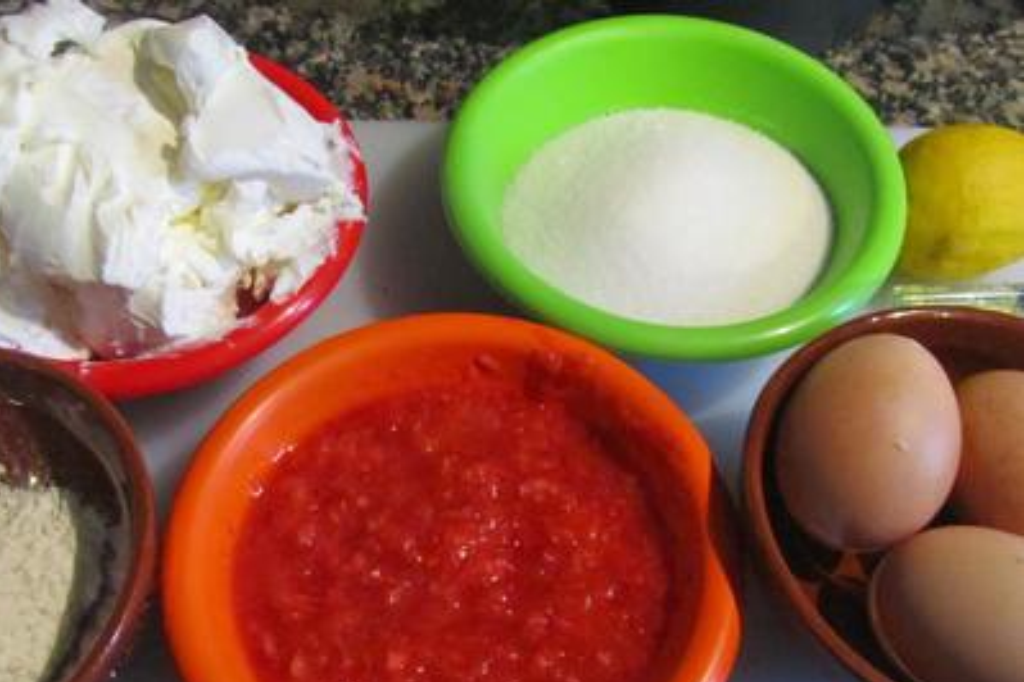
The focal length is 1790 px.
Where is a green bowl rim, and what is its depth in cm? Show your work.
Location: (658, 334)
Edges: (442, 185), (904, 226)
Size in pixels = sqrt((904 - 442)^2 + (226 - 185)^2) = 464 px
Physical size ≈ 12.6 cm
Distance = focal length * physical size / size in pixels = 1790 * 12.6 / 464 = 48.6 cm
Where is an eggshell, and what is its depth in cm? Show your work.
Location: (868, 444)
Edges: (835, 547), (904, 337)
Size in pixels = sqrt((904 - 835)^2 + (547 - 337)^2) = 221 px
Physical size ≈ 5.4 cm
Distance = focal length * physical size / size in pixels = 1790 * 5.4 / 221 = 43.7 cm
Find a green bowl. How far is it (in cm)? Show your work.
Location: (704, 88)
Edges: (452, 124), (904, 201)
Size in pixels = sqrt((904 - 452)^2 + (201 - 124)^2) = 459 px
Physical size ≈ 13.7 cm
Distance = focal length * physical size / size in pixels = 1790 * 13.7 / 459 = 53.4 cm
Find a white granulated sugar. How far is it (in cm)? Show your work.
Location: (671, 219)
Edges: (504, 201), (830, 237)
Size in pixels = sqrt((830 - 504)^2 + (237 - 201)^2) = 328 px
Physical size ≈ 9.5 cm
Distance = focal length * physical size / size in pixels = 1790 * 9.5 / 328 = 51.8 cm
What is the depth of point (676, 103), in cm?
55.6
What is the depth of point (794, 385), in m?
0.461
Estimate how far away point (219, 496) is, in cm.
45.7
